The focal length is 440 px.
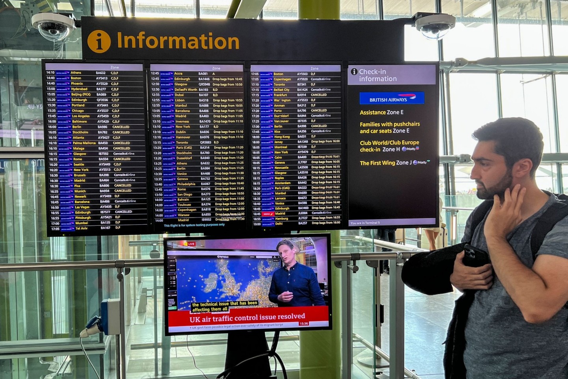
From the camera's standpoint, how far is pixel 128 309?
7.31ft

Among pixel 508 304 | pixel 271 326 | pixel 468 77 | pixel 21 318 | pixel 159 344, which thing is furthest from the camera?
pixel 468 77

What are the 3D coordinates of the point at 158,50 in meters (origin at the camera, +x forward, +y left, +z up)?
(2.01, 0.58, 0.64)

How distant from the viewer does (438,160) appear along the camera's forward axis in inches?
83.4

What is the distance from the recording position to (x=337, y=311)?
2.92 m

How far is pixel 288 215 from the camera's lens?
204 cm

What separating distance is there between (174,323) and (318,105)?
1164mm

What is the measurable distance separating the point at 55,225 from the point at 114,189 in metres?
0.30

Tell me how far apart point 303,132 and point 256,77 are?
0.33 m

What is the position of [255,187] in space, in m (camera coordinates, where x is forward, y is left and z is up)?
(2.02, 0.13, 0.01)

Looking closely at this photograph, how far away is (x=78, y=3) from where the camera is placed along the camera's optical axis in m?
4.07

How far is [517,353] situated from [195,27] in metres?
1.86

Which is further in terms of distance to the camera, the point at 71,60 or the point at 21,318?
the point at 21,318

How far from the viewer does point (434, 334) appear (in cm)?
529

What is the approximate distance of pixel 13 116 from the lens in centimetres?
377

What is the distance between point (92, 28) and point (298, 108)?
1.01 metres

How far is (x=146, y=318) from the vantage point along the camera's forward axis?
2674 millimetres

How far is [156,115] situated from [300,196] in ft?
2.47

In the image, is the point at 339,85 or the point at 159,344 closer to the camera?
the point at 339,85

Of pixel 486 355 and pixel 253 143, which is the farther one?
pixel 253 143

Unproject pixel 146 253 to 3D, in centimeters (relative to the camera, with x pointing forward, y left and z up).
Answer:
(201, 63, -29)

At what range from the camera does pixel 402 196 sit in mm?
2082

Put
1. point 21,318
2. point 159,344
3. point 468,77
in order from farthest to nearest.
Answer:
point 468,77, point 21,318, point 159,344
